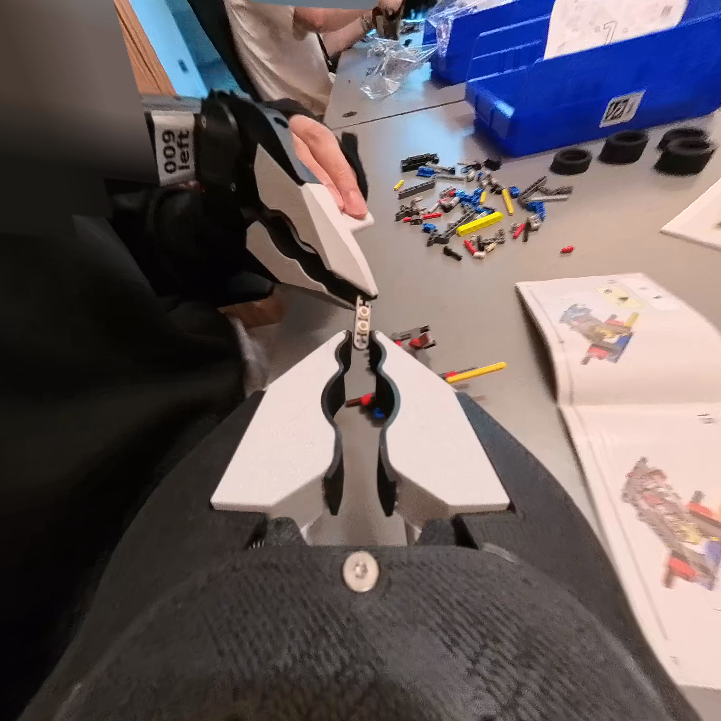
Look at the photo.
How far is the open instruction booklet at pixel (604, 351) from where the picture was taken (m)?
0.211 metres
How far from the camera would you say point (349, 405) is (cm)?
24.2 centimetres
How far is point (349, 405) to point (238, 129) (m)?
0.190 metres
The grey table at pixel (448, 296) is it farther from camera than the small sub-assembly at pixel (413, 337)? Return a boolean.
true
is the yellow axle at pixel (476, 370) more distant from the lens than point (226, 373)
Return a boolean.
false
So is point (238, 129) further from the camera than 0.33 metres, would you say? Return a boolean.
false
